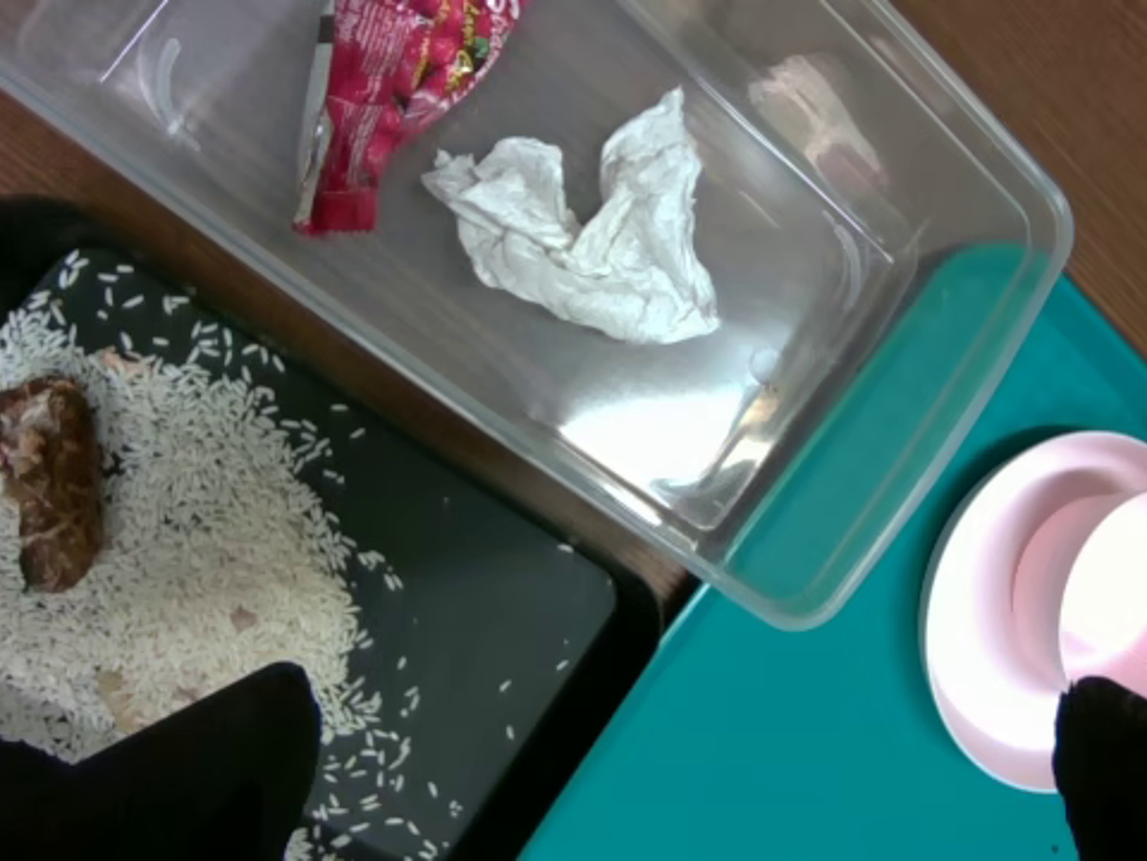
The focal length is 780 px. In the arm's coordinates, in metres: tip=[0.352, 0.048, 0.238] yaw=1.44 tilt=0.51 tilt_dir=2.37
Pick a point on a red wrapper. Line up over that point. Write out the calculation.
Red wrapper: at (409, 51)
Where the gripper would land: (507, 481)
Error right in the image ~ -0.037 m
Error up in the image ~ 0.161 m
Image right, in the arm's axes = (cos(yaw), sin(yaw)) = (cos(1.44), sin(1.44)) = (0.130, 0.991)
Image up, in the arm's axes = (-sin(yaw), cos(yaw)) = (-0.991, 0.130)
Move = error right * image right + error up * image up = -0.037 * (0.130, 0.991) + 0.161 * (-0.991, 0.130) = (-0.164, -0.016) m
New position = tip + move = (0.352, 0.048) + (-0.164, -0.016) = (0.188, 0.032) m
Length of the move = sqrt((-0.164)**2 + (-0.016)**2) = 0.165 m
Lined up already (within 0.02 m)? 0.165 >= 0.02, so no
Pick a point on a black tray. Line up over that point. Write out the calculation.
Black tray: at (510, 608)
Where the gripper would land: (507, 481)
Error right in the image ~ 0.000 m
Error up in the image ~ -0.053 m
Image right, in the arm's axes = (cos(yaw), sin(yaw)) = (cos(1.44), sin(1.44)) = (0.130, 0.991)
Image up, in the arm's axes = (-sin(yaw), cos(yaw)) = (-0.991, 0.130)
Move = error right * image right + error up * image up = 0.000 * (0.130, 0.991) + (-0.053) * (-0.991, 0.130) = (0.053, -0.007) m
New position = tip + move = (0.352, 0.048) + (0.053, -0.007) = (0.405, 0.041) m
Length of the move = sqrt(0.053**2 + (-0.007)**2) = 0.053 m
Lined up already (within 0.02 m)? 0.053 >= 0.02, so no
